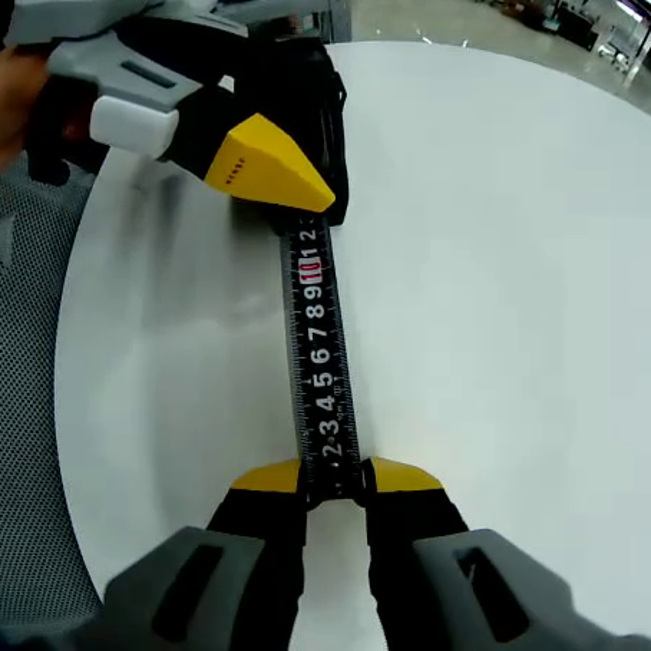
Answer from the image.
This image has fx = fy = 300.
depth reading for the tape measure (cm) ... 12
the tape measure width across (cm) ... 2
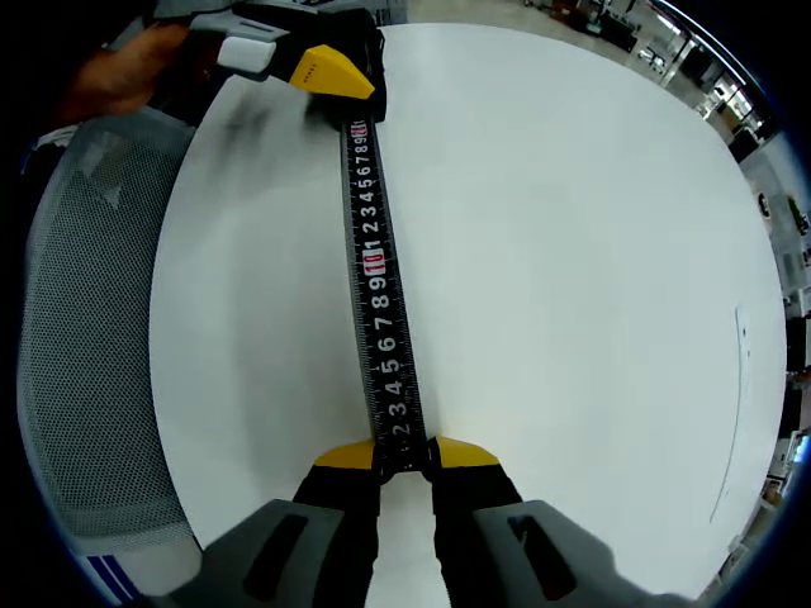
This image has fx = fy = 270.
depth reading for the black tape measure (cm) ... 12
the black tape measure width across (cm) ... 2
